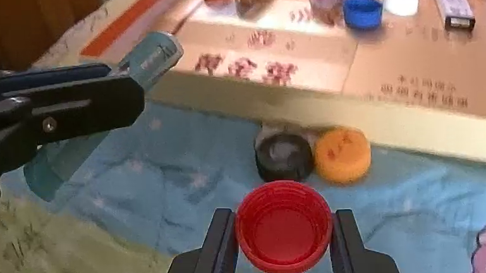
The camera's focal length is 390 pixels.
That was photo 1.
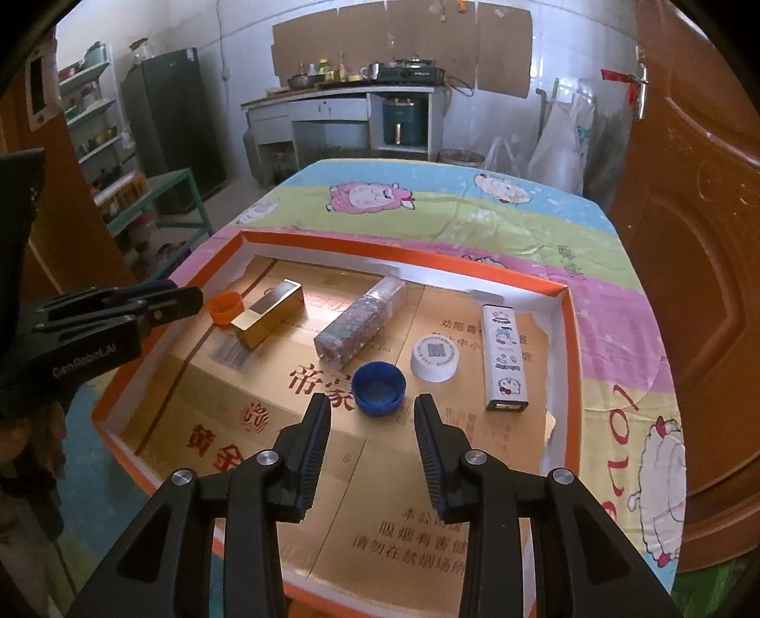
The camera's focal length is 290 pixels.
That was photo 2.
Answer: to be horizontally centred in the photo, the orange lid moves right.
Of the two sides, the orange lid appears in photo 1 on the right.
